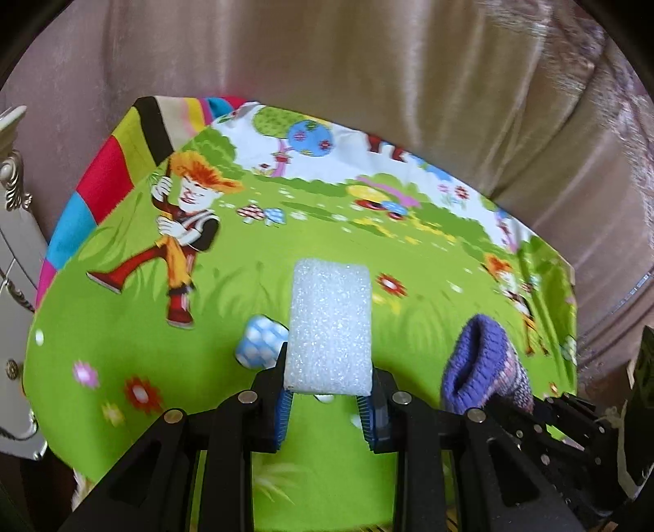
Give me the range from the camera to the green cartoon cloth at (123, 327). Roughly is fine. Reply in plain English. Measured from the camera, the green cartoon cloth at (123, 327) is 0.16 m away.
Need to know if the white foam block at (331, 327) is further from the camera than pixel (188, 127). No
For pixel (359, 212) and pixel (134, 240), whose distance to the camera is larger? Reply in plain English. As for pixel (359, 212) and pixel (134, 240), the farther away is pixel (359, 212).
